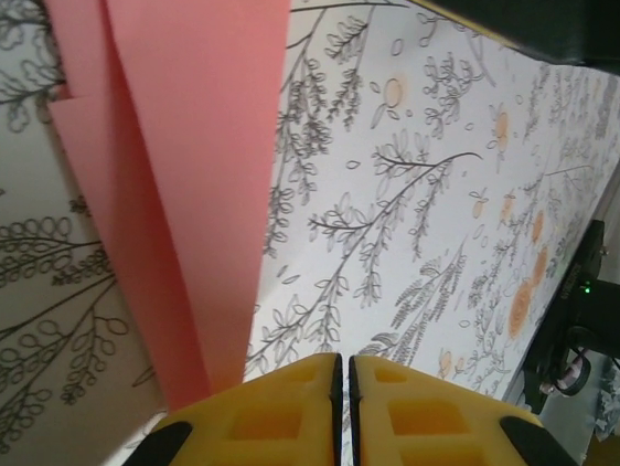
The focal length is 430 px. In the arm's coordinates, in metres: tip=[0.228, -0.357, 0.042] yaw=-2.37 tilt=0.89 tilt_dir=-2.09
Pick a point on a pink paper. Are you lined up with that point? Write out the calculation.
Pink paper: at (97, 126)
Going straight down, the gripper lands at: (265, 334)
Error right in the image ~ -0.035 m
Error up in the image ~ 0.054 m
Image right, in the arm's axes = (cos(yaw), sin(yaw)) = (cos(-2.37), sin(-2.37)) = (-0.717, -0.697)
Image up, in the arm's axes = (-sin(yaw), cos(yaw)) = (0.697, -0.717)
Move = error right * image right + error up * image up = -0.035 * (-0.717, -0.697) + 0.054 * (0.697, -0.717) = (0.063, -0.014) m
Target = tip + move = (0.228, -0.357) + (0.063, -0.014) = (0.291, -0.371) m
Length of the move = sqrt(0.063**2 + (-0.014)**2) = 0.065 m
Lined up (within 0.02 m)? 0.065 >= 0.02, so no
